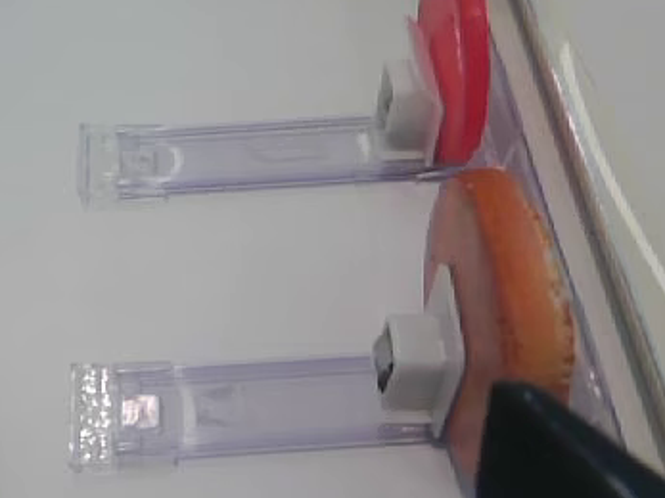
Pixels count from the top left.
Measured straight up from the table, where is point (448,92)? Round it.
about 0.05m
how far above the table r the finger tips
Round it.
about 0.20m
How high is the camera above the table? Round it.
about 0.31m
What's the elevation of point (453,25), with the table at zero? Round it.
about 0.07m
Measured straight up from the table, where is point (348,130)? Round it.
about 0.00m
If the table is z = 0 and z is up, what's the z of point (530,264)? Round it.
about 0.10m
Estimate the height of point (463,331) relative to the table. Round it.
about 0.06m
